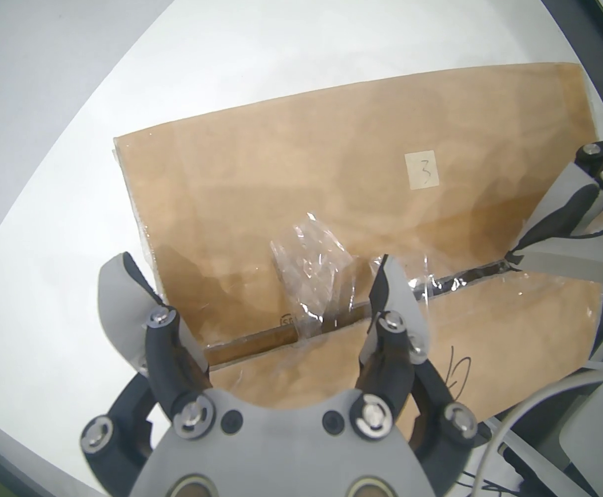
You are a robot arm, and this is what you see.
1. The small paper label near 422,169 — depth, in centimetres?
13.4 centimetres.
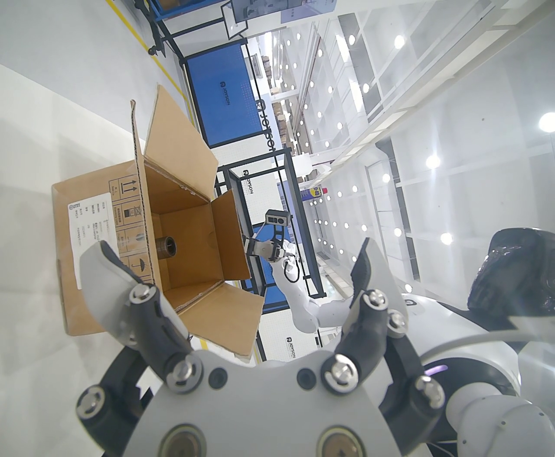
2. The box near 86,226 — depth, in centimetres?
29.3 centimetres.
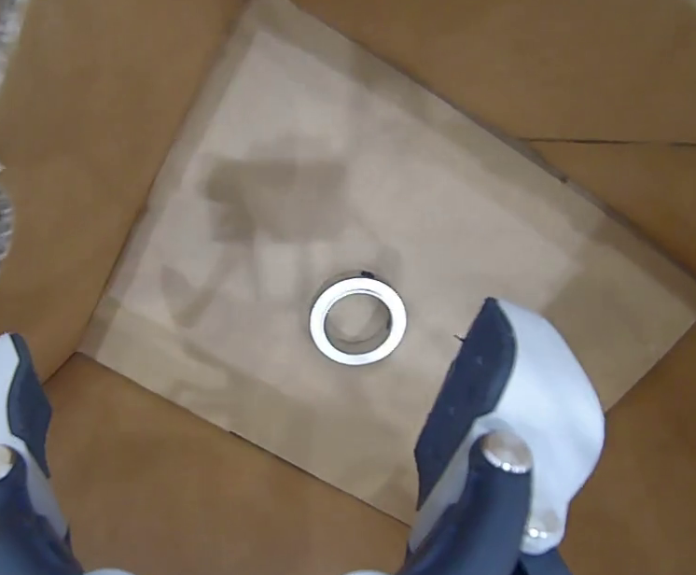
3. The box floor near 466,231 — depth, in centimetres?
24.2 centimetres.
